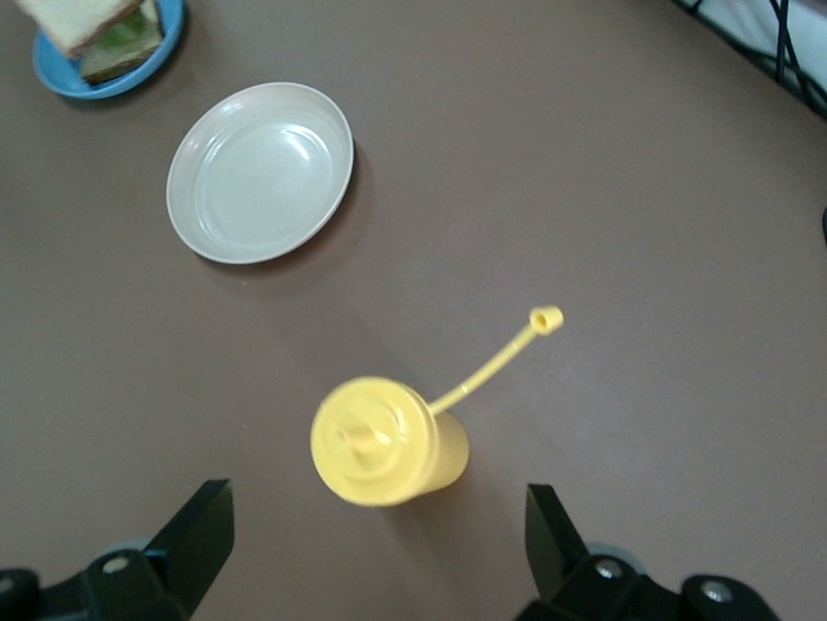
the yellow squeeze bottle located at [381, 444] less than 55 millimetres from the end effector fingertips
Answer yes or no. no
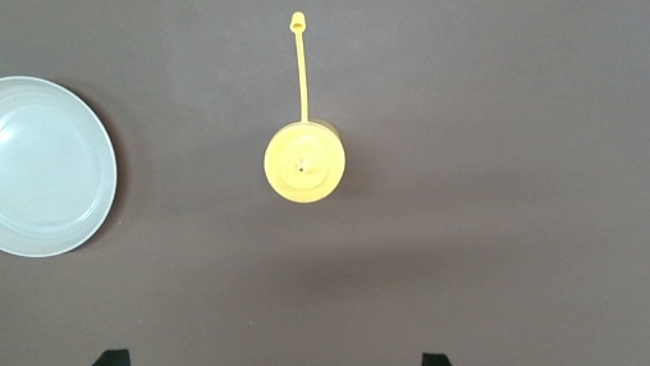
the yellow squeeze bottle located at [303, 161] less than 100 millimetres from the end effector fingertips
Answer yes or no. no
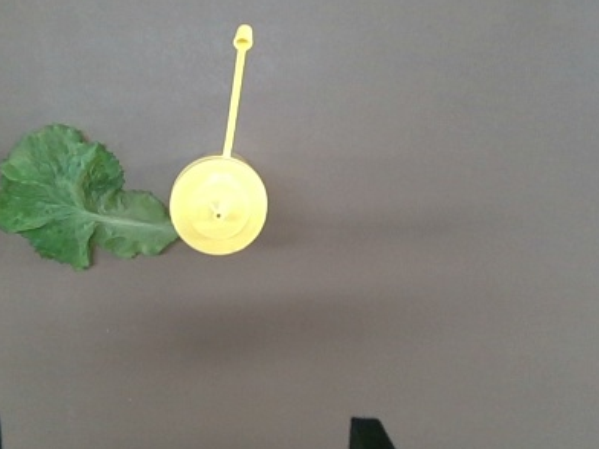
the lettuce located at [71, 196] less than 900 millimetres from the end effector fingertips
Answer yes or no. yes
